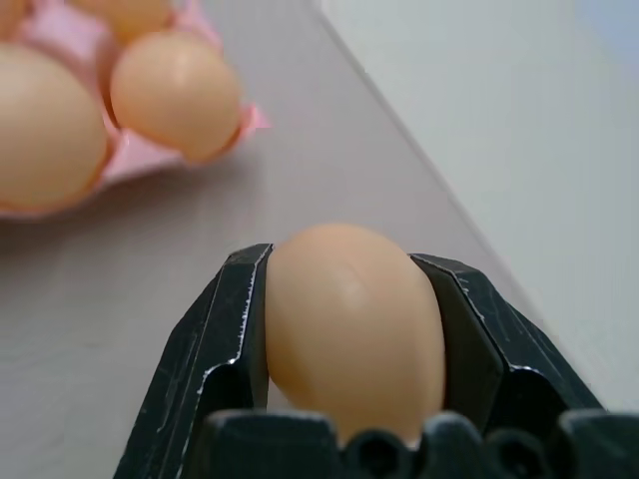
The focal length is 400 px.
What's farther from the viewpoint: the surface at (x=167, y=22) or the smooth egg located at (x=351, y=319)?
surface at (x=167, y=22)

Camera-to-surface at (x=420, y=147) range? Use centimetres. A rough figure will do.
24

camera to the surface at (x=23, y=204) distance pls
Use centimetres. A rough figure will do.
10

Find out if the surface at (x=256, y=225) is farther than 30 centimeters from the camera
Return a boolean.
false

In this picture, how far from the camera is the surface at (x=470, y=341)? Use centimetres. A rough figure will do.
7

